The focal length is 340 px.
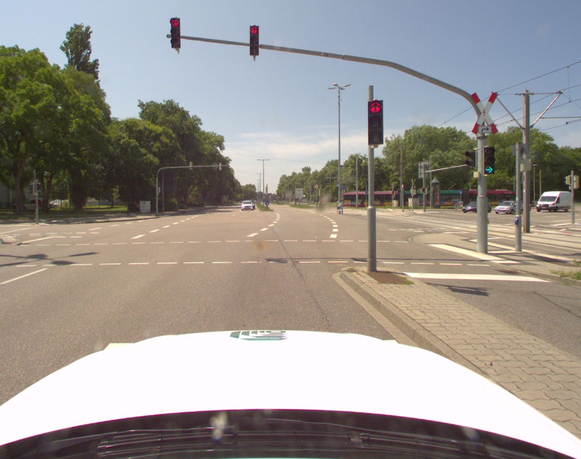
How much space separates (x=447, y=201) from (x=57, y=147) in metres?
64.8

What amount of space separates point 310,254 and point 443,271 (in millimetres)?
3245

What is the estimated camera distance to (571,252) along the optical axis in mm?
11851

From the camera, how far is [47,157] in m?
35.3

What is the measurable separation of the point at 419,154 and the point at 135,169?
206 ft

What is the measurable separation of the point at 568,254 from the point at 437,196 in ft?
170

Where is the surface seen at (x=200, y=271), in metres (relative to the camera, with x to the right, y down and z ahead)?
(-1.94, 0.87, 7.25)

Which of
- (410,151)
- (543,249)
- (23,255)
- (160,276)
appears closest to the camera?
(160,276)

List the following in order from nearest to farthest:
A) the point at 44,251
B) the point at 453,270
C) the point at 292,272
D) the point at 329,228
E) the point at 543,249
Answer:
the point at 292,272, the point at 453,270, the point at 44,251, the point at 543,249, the point at 329,228

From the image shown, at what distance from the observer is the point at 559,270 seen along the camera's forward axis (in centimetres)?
786

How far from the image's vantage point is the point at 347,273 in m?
6.56

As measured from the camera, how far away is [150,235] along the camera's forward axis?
15.2 m

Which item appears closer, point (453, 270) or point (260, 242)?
point (453, 270)

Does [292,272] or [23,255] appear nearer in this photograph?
[292,272]

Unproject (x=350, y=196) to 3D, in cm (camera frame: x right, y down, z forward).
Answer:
(1280, -727, 7754)

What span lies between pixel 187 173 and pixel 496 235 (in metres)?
53.8

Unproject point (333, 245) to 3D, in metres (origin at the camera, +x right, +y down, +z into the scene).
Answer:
(1.34, 0.49, 11.64)

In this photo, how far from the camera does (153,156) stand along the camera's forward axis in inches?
1615

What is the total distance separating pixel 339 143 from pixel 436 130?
49341 mm

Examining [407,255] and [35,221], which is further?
[35,221]

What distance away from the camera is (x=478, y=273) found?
793 cm

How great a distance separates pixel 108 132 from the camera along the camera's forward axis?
119 feet

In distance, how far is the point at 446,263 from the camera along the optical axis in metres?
9.02
